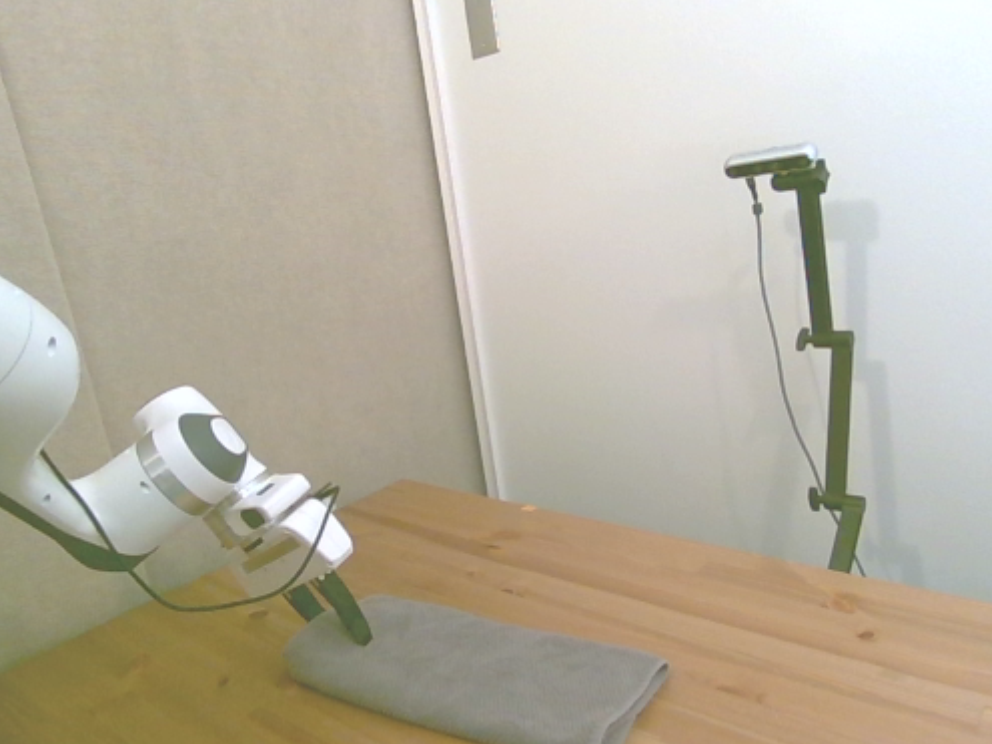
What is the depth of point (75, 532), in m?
0.725
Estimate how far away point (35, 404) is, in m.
0.576
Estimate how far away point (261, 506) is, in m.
0.821
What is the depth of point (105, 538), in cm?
74.4
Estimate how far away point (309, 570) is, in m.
0.855
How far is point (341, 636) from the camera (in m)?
0.937
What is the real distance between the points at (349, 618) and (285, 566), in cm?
9.1
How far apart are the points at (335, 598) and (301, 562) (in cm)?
5.7
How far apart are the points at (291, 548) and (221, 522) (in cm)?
8.0
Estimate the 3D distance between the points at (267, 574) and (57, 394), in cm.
38.3
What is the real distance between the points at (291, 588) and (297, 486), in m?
0.149
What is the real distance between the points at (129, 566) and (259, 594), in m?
0.191
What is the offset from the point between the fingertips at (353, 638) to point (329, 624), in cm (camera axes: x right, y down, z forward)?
-3.1, -1.2, 1.5
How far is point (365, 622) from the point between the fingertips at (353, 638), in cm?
3.7
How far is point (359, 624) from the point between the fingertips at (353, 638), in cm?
3.9
